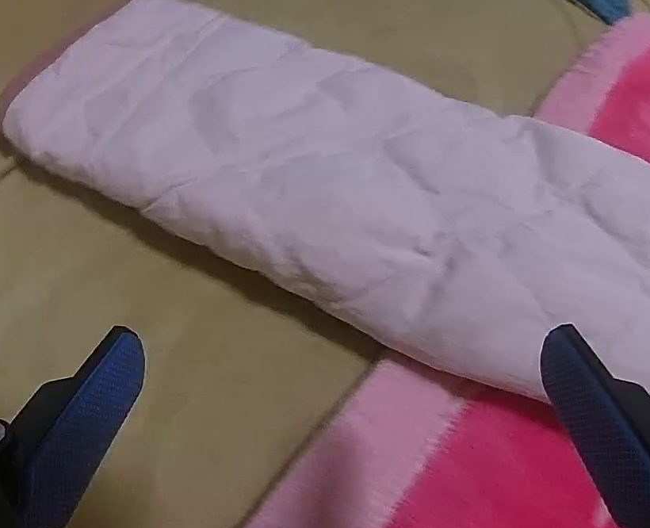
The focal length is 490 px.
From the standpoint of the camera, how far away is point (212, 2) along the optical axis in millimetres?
319

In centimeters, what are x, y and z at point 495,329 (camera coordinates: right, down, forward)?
(6.9, 2.8, 19.0)

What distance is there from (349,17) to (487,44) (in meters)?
0.120

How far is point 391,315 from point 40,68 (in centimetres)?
22.1

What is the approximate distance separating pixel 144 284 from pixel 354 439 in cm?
11.4

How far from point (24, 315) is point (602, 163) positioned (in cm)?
31.9

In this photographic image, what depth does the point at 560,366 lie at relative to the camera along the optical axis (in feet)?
0.337

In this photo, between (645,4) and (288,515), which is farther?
(645,4)

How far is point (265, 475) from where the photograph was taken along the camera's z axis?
0.595 feet

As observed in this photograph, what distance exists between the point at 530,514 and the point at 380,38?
0.320 meters

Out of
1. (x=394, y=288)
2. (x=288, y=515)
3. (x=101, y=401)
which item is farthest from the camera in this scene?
(x=394, y=288)

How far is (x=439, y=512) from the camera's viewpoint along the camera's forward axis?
0.581ft

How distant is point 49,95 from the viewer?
0.699 ft

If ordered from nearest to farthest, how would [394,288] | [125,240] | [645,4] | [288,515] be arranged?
[288,515]
[394,288]
[125,240]
[645,4]

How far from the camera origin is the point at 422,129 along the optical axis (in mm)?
250

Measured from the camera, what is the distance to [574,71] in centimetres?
34.6

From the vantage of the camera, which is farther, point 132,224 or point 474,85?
point 474,85

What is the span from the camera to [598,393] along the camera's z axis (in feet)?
0.277

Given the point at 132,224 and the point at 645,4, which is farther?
the point at 645,4

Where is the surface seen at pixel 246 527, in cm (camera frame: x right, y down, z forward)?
(-3.0, 10.1, 16.5)

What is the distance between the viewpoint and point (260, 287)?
222 mm

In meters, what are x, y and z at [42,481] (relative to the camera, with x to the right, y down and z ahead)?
(-0.048, 0.039, 0.068)

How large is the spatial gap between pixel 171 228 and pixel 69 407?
135 millimetres
